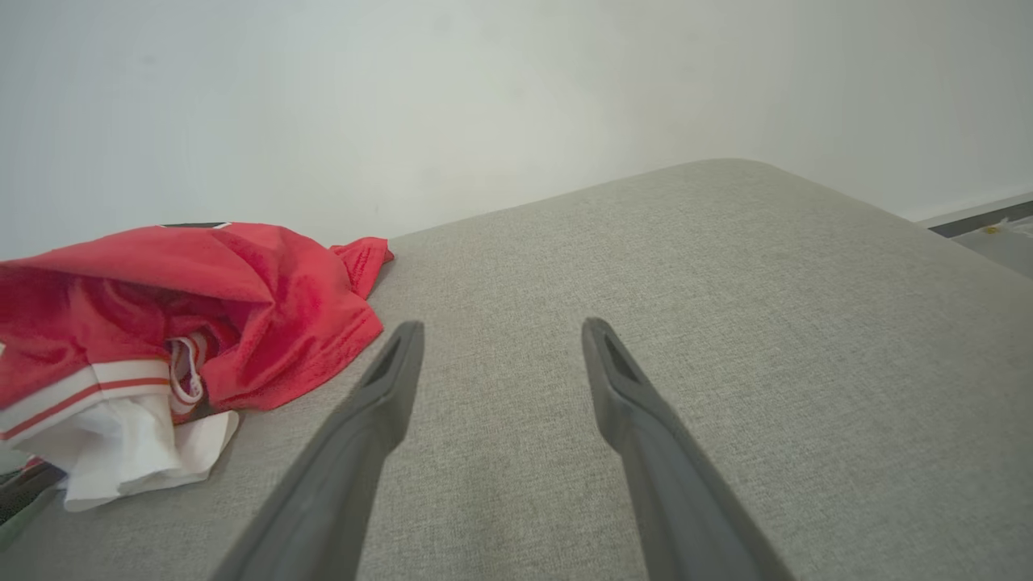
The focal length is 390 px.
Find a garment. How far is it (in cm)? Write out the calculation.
Position in the image: (185, 323)
Edge pixels: (165, 226), (220, 455)
Size in the image = √((220 - 165)² + (455 - 226)²) = 236 px
Physical size ≈ 13.1 cm
Depth = focal length · physical size / size in the image = 390 · 13.1 / 236 = 21.6 cm
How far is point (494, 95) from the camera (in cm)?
51.8
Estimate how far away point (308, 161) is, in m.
0.534
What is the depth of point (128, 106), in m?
0.470
